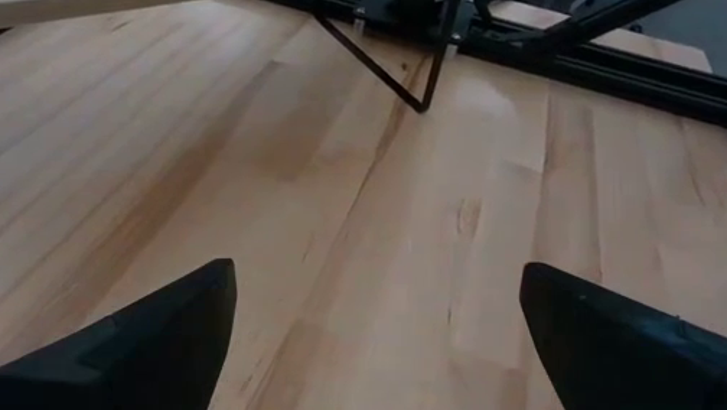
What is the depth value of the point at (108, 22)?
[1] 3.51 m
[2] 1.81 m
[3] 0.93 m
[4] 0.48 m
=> 4
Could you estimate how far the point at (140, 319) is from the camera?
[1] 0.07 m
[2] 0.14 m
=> 1
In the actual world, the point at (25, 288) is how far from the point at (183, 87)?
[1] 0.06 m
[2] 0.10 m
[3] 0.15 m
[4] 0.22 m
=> 4
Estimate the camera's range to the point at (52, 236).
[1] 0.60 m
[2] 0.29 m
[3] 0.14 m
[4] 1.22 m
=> 2
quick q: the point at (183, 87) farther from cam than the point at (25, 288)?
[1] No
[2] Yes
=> 2
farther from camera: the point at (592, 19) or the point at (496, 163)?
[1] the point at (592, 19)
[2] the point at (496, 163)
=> 1
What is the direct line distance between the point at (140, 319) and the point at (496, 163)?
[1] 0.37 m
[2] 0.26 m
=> 1
